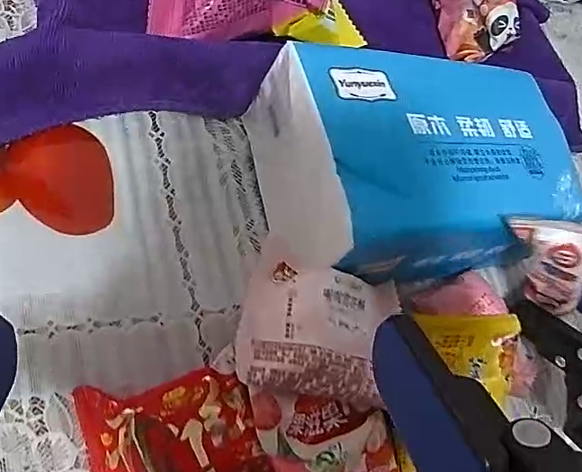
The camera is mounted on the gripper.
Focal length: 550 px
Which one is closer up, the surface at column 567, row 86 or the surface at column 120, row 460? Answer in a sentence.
The surface at column 120, row 460 is closest.
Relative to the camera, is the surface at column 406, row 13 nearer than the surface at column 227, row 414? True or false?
False
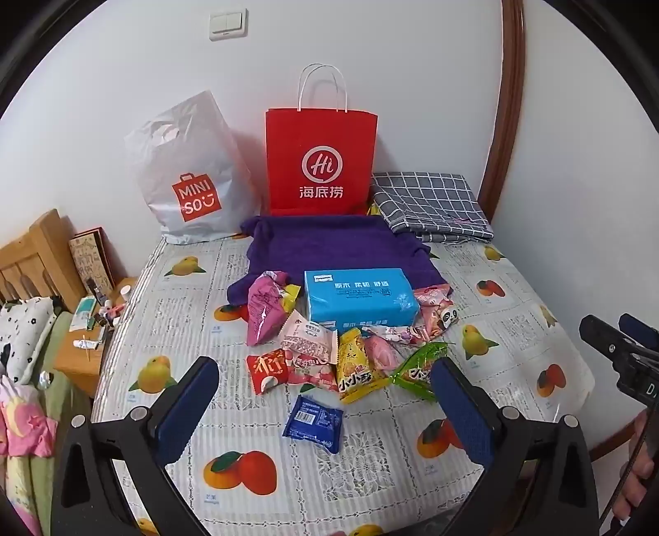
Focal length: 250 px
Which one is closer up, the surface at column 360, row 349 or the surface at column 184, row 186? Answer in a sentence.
The surface at column 360, row 349 is closest.
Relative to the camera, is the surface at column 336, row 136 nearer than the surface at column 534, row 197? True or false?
True
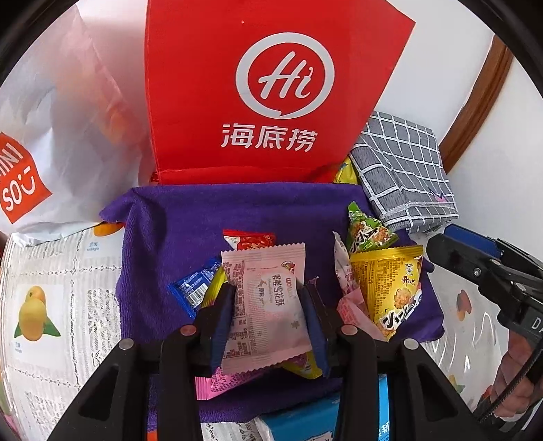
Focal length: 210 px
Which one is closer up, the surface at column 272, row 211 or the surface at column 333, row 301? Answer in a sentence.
The surface at column 333, row 301 is closest.
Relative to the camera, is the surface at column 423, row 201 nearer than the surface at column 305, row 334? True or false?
False
